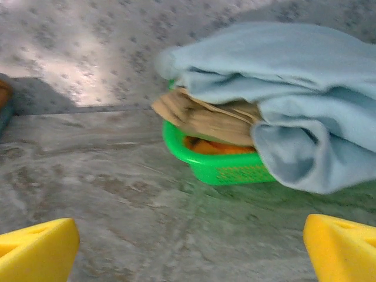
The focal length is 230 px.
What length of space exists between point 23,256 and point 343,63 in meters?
0.280

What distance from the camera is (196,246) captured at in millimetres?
287

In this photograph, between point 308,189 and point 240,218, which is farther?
point 240,218

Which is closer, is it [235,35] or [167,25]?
[235,35]

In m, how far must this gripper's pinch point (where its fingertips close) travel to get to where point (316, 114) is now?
0.196

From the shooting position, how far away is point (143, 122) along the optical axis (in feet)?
1.592

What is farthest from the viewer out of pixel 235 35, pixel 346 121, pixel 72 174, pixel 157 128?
pixel 157 128

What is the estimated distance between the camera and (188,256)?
11.00 inches

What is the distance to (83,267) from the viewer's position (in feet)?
0.914

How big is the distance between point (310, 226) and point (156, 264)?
236 millimetres

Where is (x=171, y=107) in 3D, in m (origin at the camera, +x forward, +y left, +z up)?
(0.313, 0.023, 0.046)

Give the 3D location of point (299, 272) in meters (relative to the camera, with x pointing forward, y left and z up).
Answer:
(0.256, -0.125, -0.148)

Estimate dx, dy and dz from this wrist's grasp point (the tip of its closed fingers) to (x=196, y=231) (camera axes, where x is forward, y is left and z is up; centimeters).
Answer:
(20.8, -0.9, -8.3)

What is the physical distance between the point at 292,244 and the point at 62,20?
0.526 metres

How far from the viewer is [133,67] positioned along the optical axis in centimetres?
47.9

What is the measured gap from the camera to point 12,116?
1.781 ft

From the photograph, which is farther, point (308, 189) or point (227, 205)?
point (227, 205)

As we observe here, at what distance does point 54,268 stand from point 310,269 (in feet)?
0.903

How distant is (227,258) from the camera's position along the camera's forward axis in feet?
0.896

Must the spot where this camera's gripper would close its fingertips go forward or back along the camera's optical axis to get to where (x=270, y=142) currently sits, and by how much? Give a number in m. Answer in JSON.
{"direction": "forward", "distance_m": 0.161}

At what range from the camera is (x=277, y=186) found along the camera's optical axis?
34.2 cm

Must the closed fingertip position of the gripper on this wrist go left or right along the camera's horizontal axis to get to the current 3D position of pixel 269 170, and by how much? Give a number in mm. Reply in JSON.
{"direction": "right", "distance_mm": 84}

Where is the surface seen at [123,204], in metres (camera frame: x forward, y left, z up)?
(0.341, 0.098, -0.095)

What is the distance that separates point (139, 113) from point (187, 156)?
265mm

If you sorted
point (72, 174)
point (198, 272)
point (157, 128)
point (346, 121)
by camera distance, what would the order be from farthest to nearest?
point (157, 128)
point (72, 174)
point (198, 272)
point (346, 121)

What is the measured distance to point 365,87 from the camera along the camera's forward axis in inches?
8.47

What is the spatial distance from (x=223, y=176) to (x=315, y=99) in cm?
14.9
